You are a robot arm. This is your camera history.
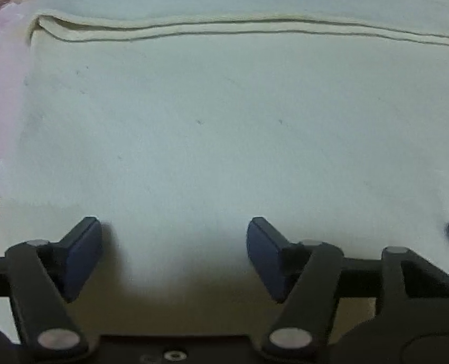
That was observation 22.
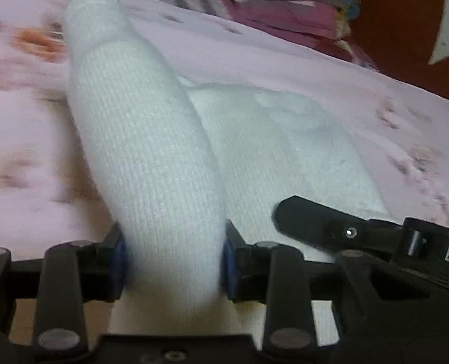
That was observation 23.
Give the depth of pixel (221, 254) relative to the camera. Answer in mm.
138
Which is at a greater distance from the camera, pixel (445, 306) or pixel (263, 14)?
pixel (263, 14)
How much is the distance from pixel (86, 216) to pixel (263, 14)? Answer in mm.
1251
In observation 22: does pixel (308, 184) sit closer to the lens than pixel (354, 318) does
No.
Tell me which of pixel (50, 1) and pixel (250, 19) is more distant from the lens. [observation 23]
pixel (250, 19)
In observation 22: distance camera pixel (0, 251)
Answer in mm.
151
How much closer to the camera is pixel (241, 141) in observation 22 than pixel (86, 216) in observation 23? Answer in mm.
64
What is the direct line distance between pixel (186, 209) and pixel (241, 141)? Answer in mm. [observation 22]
47
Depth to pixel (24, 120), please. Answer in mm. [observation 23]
275
